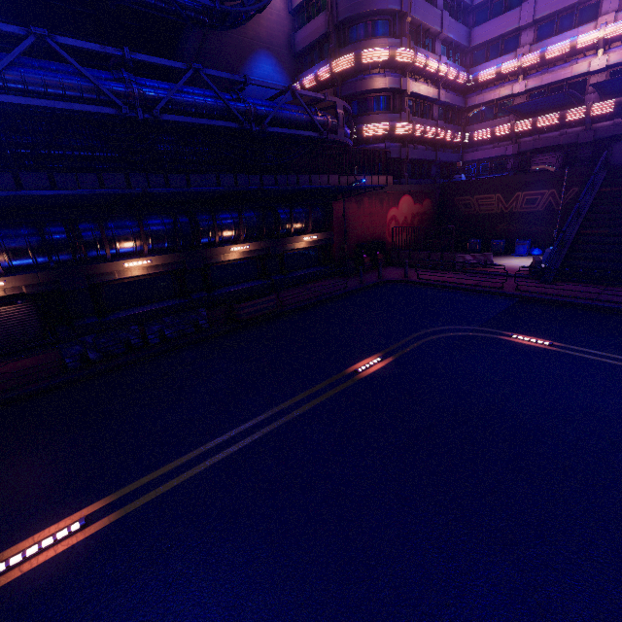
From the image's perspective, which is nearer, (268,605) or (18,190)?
(268,605)

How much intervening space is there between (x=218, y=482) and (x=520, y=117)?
33707 mm

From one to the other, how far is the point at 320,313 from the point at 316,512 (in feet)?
34.1

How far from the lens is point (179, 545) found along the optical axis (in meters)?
4.77

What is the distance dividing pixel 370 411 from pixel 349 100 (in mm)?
25291

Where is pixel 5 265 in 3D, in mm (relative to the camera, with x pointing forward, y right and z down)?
(11695, -11494, -1699)

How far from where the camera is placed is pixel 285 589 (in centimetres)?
411

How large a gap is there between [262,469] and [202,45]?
2824cm

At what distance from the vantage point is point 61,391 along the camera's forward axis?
31.7 ft

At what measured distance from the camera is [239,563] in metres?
4.46

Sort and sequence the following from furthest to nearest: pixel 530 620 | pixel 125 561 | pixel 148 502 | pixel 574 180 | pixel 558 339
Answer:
1. pixel 574 180
2. pixel 558 339
3. pixel 148 502
4. pixel 125 561
5. pixel 530 620

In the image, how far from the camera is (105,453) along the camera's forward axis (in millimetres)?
6855

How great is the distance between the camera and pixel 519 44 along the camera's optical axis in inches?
1018

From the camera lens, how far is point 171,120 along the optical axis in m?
12.7

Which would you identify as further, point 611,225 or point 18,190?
point 611,225

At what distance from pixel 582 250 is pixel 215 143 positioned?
20.4 meters

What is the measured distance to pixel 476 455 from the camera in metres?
6.00

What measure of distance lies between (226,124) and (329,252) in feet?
34.2

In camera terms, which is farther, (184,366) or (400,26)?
(400,26)

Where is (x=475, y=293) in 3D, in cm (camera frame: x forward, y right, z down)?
(1608, 852, -88)

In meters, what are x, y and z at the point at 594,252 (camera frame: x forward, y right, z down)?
(16.78, 15.29, -3.17)

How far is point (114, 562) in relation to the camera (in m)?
4.61

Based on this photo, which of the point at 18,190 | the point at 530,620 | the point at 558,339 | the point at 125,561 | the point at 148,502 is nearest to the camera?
the point at 530,620
